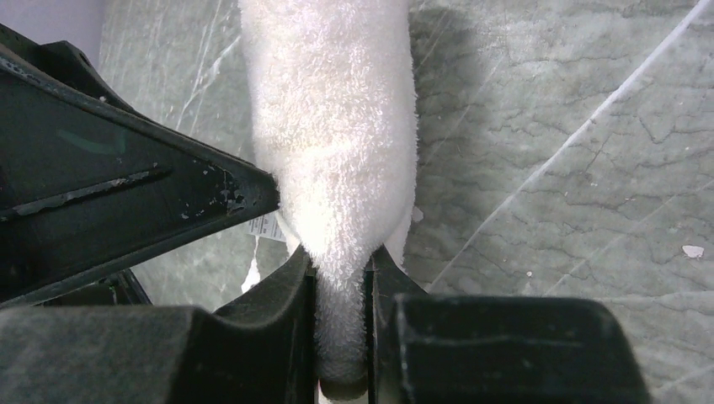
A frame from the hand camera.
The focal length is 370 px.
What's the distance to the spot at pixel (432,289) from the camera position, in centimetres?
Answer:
16.6 cm.
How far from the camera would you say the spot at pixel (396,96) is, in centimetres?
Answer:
12.6 cm.
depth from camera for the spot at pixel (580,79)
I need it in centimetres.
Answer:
12.7 cm.
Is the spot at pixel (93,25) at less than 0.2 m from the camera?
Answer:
No.
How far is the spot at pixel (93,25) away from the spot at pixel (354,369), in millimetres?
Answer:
692 mm.
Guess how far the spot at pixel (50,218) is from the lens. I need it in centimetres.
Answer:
10.2 cm.
